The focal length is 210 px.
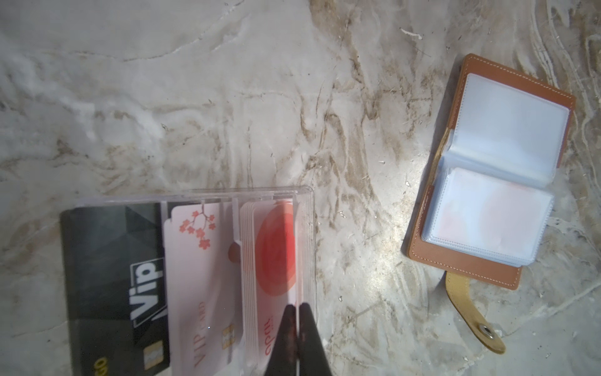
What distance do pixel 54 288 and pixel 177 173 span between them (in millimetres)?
117

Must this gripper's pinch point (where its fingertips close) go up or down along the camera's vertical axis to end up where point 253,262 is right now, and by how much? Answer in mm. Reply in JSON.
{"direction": "up", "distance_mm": 18}

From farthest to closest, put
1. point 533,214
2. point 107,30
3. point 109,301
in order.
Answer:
1. point 533,214
2. point 107,30
3. point 109,301

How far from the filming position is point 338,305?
17.2 centimetres

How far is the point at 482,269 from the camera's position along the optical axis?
0.576 feet

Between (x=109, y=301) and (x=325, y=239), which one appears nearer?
(x=109, y=301)

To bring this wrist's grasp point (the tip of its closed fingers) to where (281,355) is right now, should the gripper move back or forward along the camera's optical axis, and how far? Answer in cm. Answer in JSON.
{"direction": "back", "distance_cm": 2.8}

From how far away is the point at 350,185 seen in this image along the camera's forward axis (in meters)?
0.168

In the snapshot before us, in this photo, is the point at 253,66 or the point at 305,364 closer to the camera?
the point at 305,364

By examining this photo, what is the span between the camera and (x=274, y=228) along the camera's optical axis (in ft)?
0.411

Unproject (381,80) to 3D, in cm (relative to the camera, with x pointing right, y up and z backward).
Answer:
(6.6, 8.6, -16.7)

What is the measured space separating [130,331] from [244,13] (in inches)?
7.86

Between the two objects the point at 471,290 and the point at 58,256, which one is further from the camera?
the point at 471,290

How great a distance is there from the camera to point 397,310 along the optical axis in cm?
17.7

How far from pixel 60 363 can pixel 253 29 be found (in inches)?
10.68

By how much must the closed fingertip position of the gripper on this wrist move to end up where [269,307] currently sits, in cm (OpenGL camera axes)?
(-1.5, -1.0, -3.1)

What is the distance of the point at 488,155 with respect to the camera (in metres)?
0.166

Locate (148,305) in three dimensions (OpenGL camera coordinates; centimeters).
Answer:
(-7.5, -5.1, -10.8)

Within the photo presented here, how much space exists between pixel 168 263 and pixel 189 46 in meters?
0.142

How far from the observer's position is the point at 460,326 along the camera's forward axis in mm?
183

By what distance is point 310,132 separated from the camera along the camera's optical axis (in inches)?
6.45

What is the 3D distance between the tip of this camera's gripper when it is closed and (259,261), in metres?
0.037

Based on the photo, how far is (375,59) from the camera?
165mm

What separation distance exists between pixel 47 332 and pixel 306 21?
28.7 cm

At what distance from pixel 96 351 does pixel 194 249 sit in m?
0.057

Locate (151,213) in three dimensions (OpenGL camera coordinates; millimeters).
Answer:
(-73, -7, -106)

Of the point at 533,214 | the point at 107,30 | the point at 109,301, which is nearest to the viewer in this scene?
the point at 109,301
